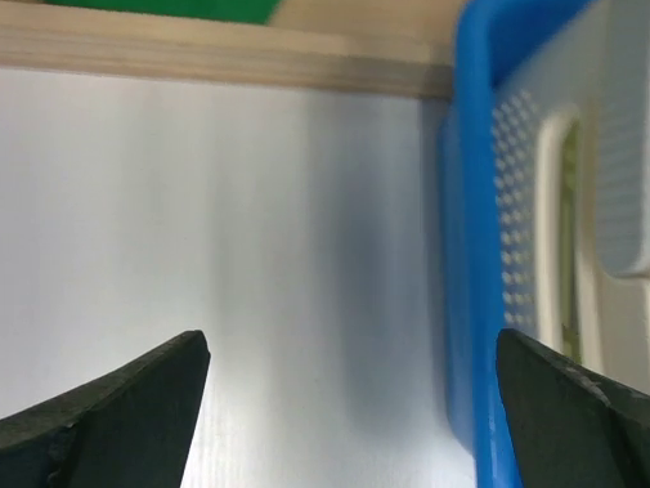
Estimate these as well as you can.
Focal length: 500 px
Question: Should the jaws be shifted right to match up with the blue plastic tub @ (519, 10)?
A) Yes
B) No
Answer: A)

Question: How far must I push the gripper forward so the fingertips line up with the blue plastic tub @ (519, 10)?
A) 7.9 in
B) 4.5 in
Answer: A)

